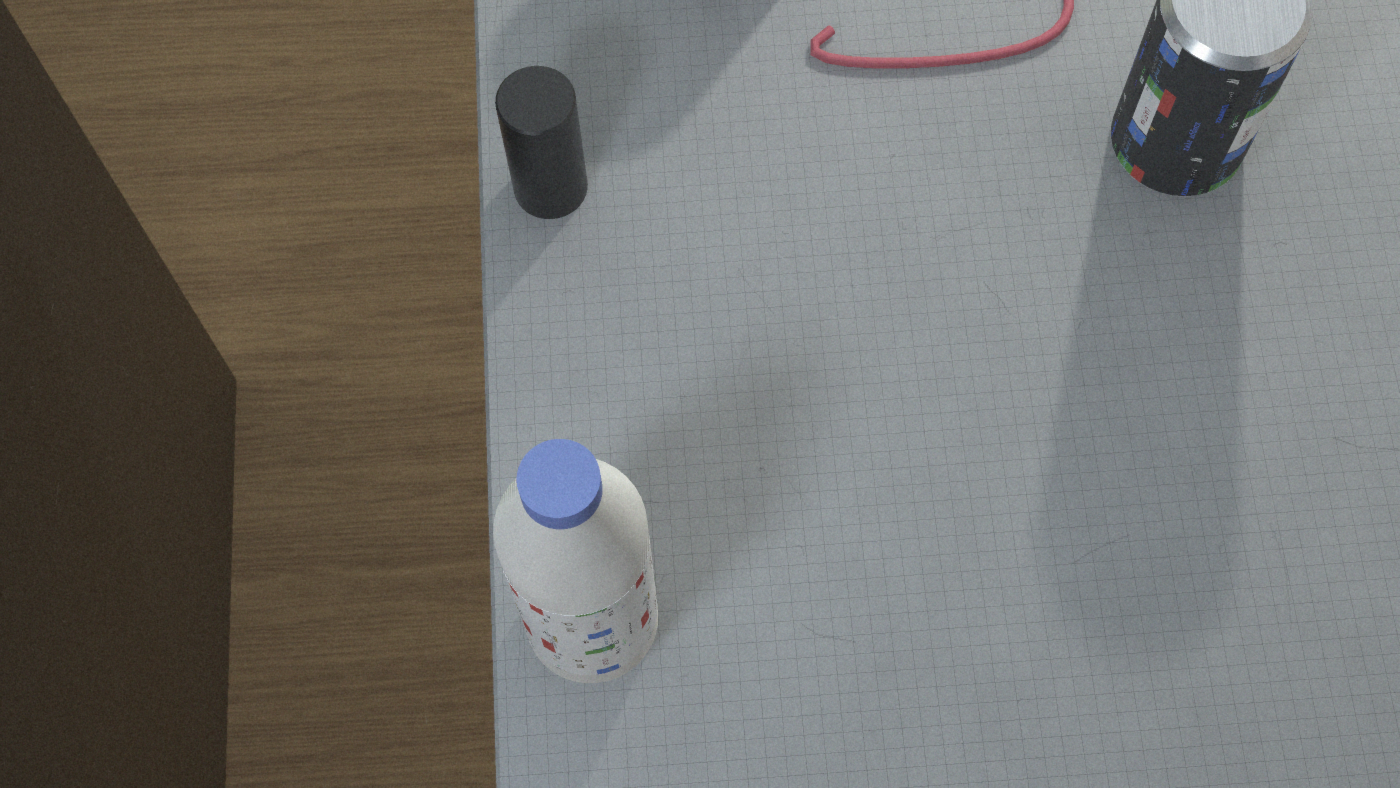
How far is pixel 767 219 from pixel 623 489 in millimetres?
244

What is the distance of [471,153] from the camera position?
197.6 centimetres

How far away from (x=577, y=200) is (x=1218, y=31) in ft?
1.01

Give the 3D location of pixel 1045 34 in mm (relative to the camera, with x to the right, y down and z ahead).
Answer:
(175, -182, 944)

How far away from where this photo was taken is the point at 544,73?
0.85 meters

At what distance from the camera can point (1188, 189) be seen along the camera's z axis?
90.2 centimetres

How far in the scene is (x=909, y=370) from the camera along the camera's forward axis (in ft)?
2.89

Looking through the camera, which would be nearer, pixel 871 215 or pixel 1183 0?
pixel 1183 0

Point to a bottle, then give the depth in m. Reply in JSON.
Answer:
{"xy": [578, 562], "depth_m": 0.692}

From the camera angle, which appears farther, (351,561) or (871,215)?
(351,561)

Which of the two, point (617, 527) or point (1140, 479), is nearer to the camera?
point (617, 527)

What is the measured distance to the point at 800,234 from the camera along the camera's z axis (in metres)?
0.91

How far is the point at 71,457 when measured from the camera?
1.35 meters

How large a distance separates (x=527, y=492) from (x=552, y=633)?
0.11m

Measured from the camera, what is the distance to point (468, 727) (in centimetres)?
174.1

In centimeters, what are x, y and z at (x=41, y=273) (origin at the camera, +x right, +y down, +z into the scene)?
(-46.2, -8.5, 131.0)

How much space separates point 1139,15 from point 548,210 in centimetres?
31.9

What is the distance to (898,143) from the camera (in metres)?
0.93
